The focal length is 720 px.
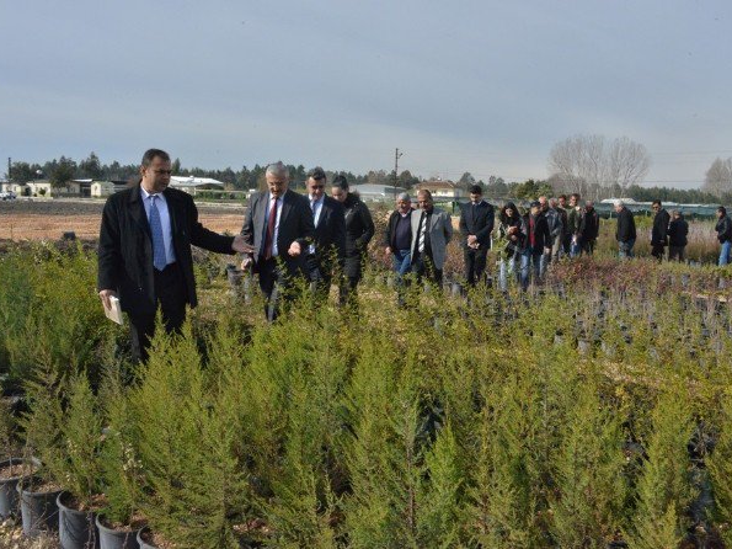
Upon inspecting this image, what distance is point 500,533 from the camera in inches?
86.1

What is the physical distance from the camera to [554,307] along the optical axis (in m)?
3.67

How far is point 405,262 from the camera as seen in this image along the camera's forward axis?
765 cm

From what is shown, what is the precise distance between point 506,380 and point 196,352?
4.74 feet

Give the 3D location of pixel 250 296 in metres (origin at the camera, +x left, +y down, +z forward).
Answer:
(0.79, 0.15, 4.89)

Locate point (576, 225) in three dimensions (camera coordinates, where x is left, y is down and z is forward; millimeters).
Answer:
(-3851, -890, 13232)

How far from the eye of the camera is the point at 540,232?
10.4 meters

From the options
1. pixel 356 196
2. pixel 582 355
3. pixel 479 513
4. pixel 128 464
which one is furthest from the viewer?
pixel 356 196

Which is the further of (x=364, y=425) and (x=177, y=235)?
(x=177, y=235)

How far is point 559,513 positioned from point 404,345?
1.90m

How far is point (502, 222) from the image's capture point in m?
9.95

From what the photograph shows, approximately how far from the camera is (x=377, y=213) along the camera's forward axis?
549 inches

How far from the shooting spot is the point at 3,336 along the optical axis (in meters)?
4.56

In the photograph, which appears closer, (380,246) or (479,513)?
(479,513)

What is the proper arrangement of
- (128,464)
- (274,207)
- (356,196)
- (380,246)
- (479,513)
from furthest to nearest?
(380,246) → (356,196) → (274,207) → (128,464) → (479,513)

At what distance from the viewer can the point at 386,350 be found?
3.43 m

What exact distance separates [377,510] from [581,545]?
0.64m

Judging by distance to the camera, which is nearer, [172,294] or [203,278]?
[172,294]

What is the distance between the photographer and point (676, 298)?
4.79 metres

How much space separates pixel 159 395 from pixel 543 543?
157cm

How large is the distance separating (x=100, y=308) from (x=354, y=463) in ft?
11.4

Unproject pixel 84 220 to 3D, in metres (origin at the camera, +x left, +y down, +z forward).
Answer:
(12.28, -2.33, 31.31)

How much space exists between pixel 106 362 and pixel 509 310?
2940mm
